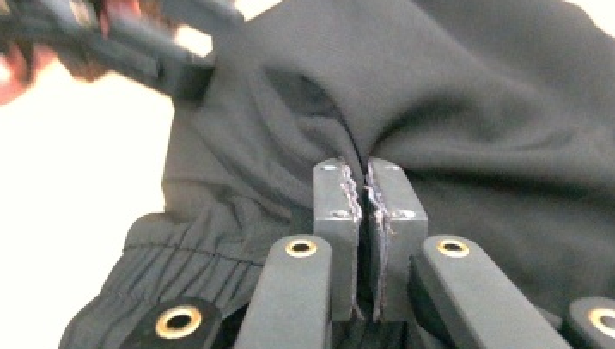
Query: Is it more than 8 cm from the camera to the garment at (492,107)? Write 1 for yes and 0 for no.
Result: 1
Query: Is it more than 10 cm from the camera to the spot at (59,176)? Write 1 for yes and 0 for no.
Result: 1
Query: Is it more than 40 cm from the camera to the spot at (280,100)? Write 1 for yes and 0 for no.
Result: 0
Query: Is it more than 10 cm from the camera to the spot at (138,136)? Write 1 for yes and 0 for no.
Result: 1
Query: Is it more than 5 cm from the camera to the spot at (361,153)? Write 1 for yes and 0 for no.
Result: 1
Query: Is it more than 50 cm from the camera to the spot at (7,244)? Write 1 for yes and 0 for no.
Result: 0
Query: Estimate the extra distance from the camera to the spot at (552,12) compared with the spot at (413,140). In cm, please.
Result: 2.8 cm
Query: How far do you reckon the spot at (59,176) is from the spot at (7,244) in cm?
Result: 5.5 cm
